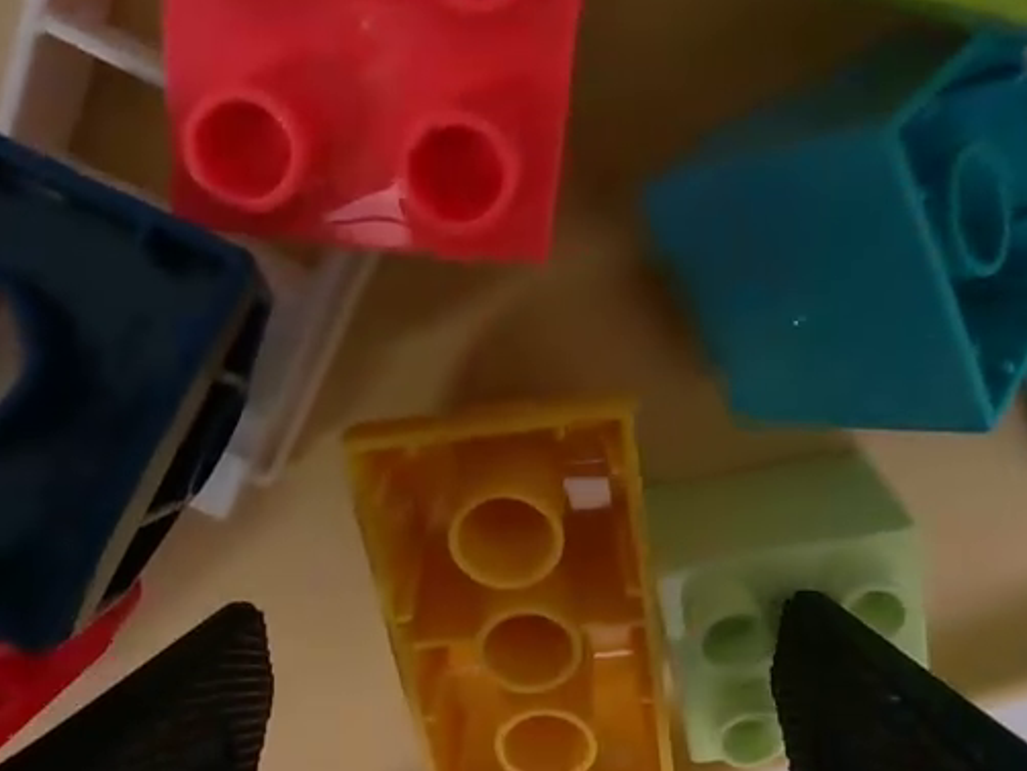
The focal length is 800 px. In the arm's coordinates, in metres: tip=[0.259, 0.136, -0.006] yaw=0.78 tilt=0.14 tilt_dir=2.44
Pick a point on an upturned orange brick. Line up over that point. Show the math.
Upturned orange brick: at (528, 651)
Going straight down, the gripper lands at: (525, 643)
Error right in the picture ≈ 0.001 m
Error up in the picture ≈ 0.004 m
Picture right, in the arm's axes = (cos(yaw), sin(yaw)) = (cos(0.78), sin(0.78)) = (0.711, 0.703)
Picture up, in the arm's axes = (-sin(yaw), cos(yaw)) = (-0.703, 0.711)
Move = error right * picture right + error up * picture up = 0.001 * (0.711, 0.703) + 0.004 * (-0.703, 0.711) = (-0.002, 0.004) m
Target = tip + move = (0.259, 0.136) + (-0.002, 0.004) = (0.257, 0.140) m
Length of the move = sqrt((-0.002)^2 + 0.004^2) = 0.004 m
Lined up already (within 0.02 m)? 0.004 < 0.02, so yes
